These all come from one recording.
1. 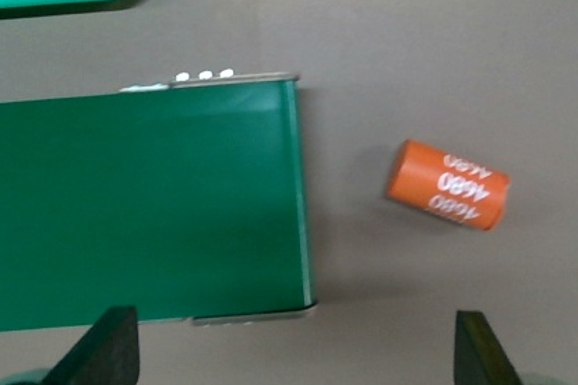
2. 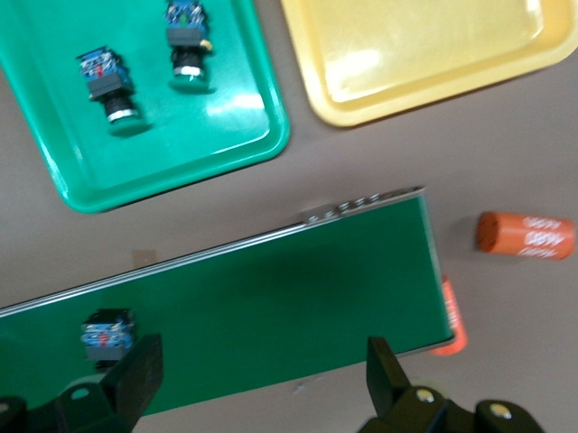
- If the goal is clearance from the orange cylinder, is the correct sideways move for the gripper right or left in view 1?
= left
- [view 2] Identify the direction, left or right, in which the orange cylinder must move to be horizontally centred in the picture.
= left
